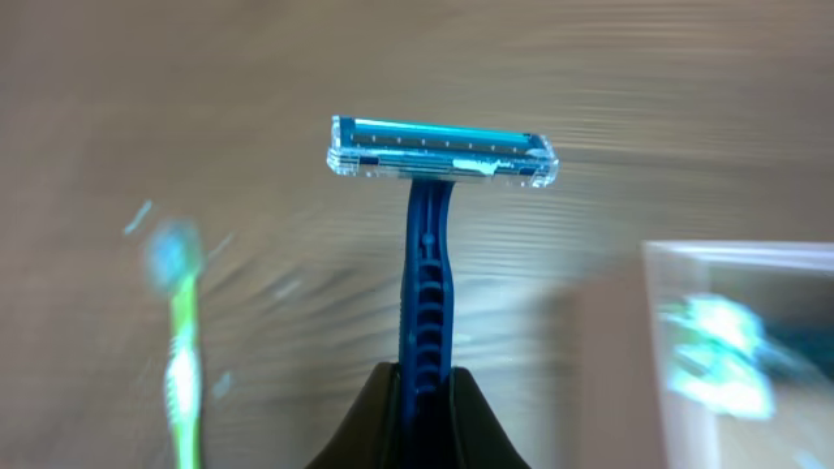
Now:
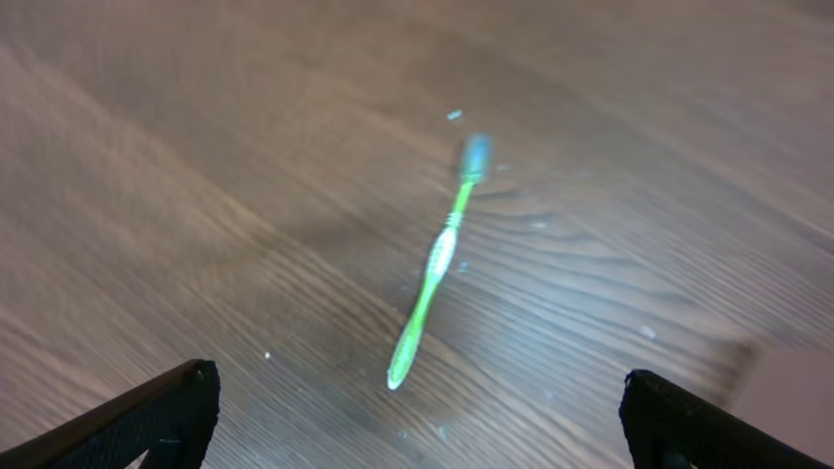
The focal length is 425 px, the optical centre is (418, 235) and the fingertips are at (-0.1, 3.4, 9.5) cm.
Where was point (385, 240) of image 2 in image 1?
[110, 414]
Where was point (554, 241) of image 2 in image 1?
[318, 295]
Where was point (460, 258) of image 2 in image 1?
[212, 380]
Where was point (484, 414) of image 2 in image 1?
out of view
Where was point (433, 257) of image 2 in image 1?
[171, 403]
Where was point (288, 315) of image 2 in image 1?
out of view
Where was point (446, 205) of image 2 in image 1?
[164, 331]
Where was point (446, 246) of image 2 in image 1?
[182, 381]
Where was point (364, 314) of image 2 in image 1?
out of view
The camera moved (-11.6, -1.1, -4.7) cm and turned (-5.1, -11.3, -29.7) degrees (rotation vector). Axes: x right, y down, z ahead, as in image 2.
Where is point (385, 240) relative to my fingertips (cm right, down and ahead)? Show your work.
In image 1: (110, 414)
Lens distortion: small
With the camera's turn undone = (110, 414) rotated by (5.1, 11.3, 29.7) degrees = (193, 223)
Shift in x = 193 - 385 = -192 px
Pixels from centre = 193 - 418 = -225 px
Depth = (focal length × move right - pixels from centre × move ahead) / shift = (425 × (-11.6) - (-225) × (-4.7)) / (-192) = (-4930 - 1057.5) / (-192) = -5987.5 / (-192) = 31.2 cm
Right of the camera = (x - centre x) × depth / focal length = (385 - 418) × 31.2 / 425 = -2.4 cm
Down from the camera = (y - centre y) × depth / focal length = (240 - 235) × 31.2 / 425 = 0.4 cm
Offset = (right, down, depth) - fingertips = (-2.4, 0.4, 31.2) - (-0.1, 3.4, 9.5) = (-2.3, -3.0, 21.7) cm
Would the fingertips close on that exact spot? no
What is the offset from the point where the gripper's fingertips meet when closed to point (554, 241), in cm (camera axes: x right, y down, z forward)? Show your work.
In image 1: (318, 295)
Lens distortion: small
With the camera's turn undone = (318, 295) rotated by (5.1, 11.3, 29.7) degrees = (394, 223)
Shift in x = 394 - 554 = -160 px
Pixels from centre = 394 - 418 = -24 px
Depth = (focal length × move right - pixels from centre × move ahead) / shift = (425 × (-11.6) - (-24) × (-4.7)) / (-160) = (-4930 - 112.8) / (-160) = -5042.8 / (-160) = 31.5 cm
Right of the camera = (x - centre x) × depth / focal length = (554 - 418) × 31.5 / 425 = 10.1 cm
Down from the camera = (y - centre y) × depth / focal length = (241 - 235) × 31.5 / 425 = 0.4 cm
Offset = (right, down, depth) - fingertips = (10.1, 0.4, 31.5) - (-0.1, 3.4, 9.5) = (10.2, -3.0, 22.0) cm
Would the fingertips close on that exact spot? no
